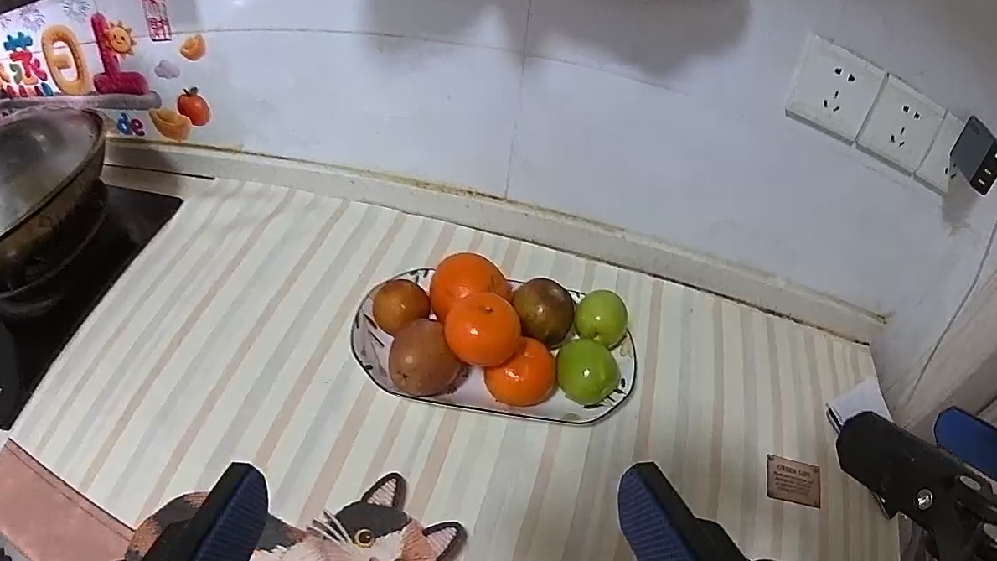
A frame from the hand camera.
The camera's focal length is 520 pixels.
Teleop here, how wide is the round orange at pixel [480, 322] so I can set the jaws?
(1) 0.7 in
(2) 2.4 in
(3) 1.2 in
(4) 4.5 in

2

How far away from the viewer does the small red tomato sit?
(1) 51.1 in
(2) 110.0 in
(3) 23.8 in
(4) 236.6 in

3

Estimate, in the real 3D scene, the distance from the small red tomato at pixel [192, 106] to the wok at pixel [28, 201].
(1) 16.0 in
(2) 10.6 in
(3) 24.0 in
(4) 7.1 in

2

